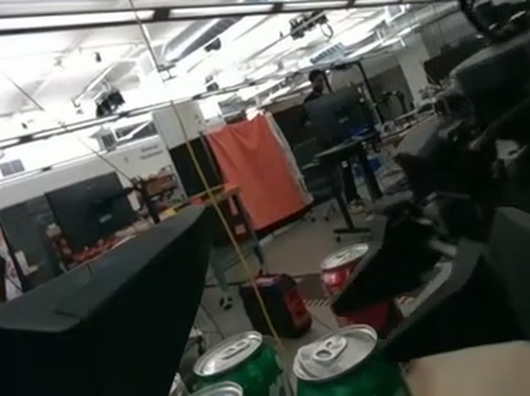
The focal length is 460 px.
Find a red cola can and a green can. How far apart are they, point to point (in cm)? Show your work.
Red cola can: pixel (384, 318), depth ≈ 43.6 cm
Green can: pixel (240, 361), depth ≈ 32.2 cm
Offset across the image ≈ 12.1 cm
Depth offset = 43.6 − 32.2 = 11.4 cm
Total distance = √(offset across the image² + depth offset²) = √(12.1² + 11.4²) = 16.6 cm
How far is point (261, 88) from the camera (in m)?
5.15
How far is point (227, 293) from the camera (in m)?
4.01
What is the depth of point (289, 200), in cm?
549.3
